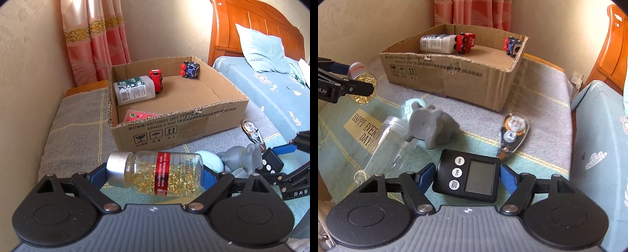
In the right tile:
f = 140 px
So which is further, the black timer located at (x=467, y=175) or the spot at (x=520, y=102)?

the spot at (x=520, y=102)

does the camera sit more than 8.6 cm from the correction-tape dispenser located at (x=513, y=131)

yep

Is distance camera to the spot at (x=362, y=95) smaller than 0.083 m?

nope

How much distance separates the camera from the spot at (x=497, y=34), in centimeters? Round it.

approximately 32 cm

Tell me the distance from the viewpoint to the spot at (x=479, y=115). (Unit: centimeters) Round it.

approximately 22 cm

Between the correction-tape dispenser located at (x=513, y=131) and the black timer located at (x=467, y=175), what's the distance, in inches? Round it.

approximately 4 in

